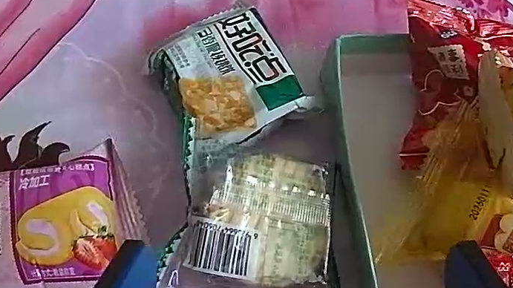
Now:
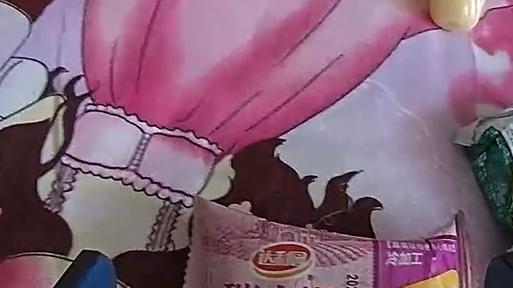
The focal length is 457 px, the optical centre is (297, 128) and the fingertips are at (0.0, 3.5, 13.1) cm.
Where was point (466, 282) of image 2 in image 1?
[123, 199]
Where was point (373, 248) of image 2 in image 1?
[9, 177]
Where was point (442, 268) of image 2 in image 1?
[73, 186]
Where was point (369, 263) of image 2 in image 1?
[6, 191]
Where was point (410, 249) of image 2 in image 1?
[39, 173]
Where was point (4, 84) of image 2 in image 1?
out of view
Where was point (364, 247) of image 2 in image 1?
[3, 178]
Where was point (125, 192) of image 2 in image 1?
out of view
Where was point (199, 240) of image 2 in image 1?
out of view
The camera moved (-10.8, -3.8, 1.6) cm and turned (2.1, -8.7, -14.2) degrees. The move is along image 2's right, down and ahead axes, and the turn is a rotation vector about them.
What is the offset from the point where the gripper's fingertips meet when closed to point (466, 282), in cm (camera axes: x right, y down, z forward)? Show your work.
Match in image 1: (123, 199)
Lens distortion: too large to triangulate
Depth by eye ≈ 14.9 cm
Right of the camera ≈ 6.1 cm
Down from the camera ≈ 5.5 cm
From the fingertips = (right, down, depth) - fingertips = (6.1, 5.5, 14.9) - (0.0, 3.5, 13.1) = (6.1, 2.0, 1.8) cm
Between the fingers? no
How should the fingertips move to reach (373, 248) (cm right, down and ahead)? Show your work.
Match in image 1: (9, 177)
Lens distortion: too large to triangulate
Depth by eye ≈ 13.9 cm
Right of the camera ≈ 2.4 cm
Down from the camera ≈ 3.8 cm
From the fingertips = (right, down, depth) - fingertips = (2.4, 3.8, 13.9) - (0.0, 3.5, 13.1) = (2.4, 0.3, 0.8) cm
Between the fingers? maybe
